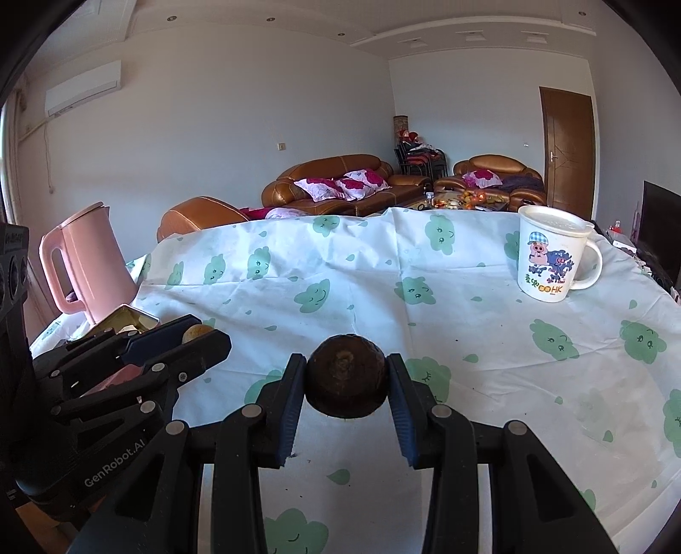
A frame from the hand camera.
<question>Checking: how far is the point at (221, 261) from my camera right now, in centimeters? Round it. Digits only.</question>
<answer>42</answer>
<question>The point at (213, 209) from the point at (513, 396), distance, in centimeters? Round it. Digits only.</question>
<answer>150</answer>
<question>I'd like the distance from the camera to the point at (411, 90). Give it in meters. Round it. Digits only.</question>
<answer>3.42</answer>
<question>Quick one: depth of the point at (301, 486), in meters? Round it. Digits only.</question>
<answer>0.13</answer>
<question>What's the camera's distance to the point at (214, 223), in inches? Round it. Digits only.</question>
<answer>47</answer>
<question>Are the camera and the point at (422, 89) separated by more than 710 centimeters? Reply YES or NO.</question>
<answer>NO</answer>
